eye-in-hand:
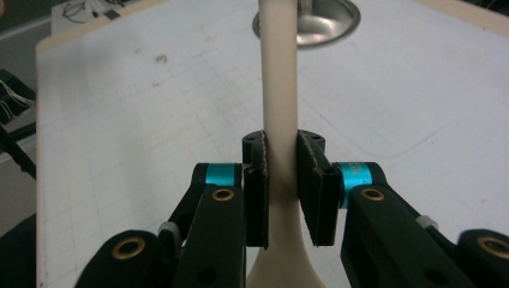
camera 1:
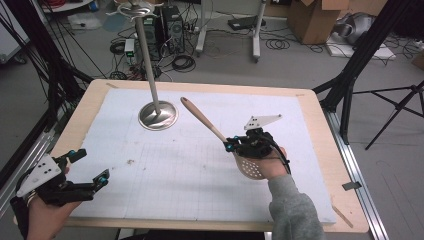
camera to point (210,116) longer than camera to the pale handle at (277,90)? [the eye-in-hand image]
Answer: yes
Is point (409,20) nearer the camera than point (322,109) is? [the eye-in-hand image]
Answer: no
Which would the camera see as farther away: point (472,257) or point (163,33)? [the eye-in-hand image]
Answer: point (163,33)
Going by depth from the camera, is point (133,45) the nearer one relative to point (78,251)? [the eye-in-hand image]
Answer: no
